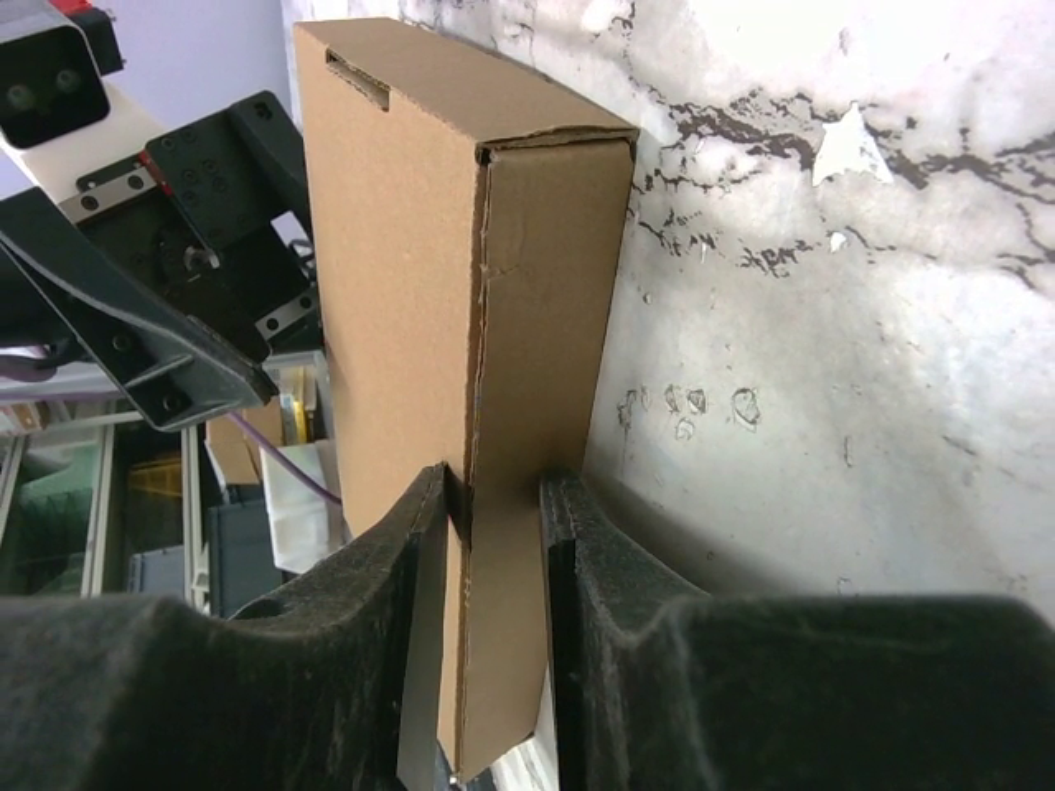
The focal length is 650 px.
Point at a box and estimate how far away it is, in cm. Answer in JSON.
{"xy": [470, 182], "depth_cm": 10.2}
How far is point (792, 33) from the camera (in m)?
0.078
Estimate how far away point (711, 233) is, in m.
0.097
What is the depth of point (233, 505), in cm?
239.7
